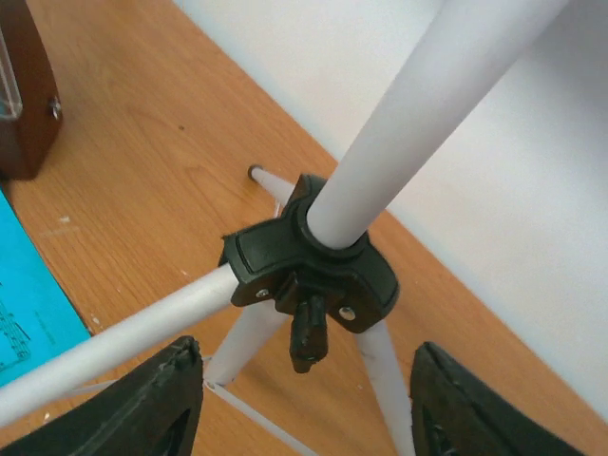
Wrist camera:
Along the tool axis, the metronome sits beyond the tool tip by 10 inches.
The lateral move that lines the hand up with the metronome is 9 inches left.
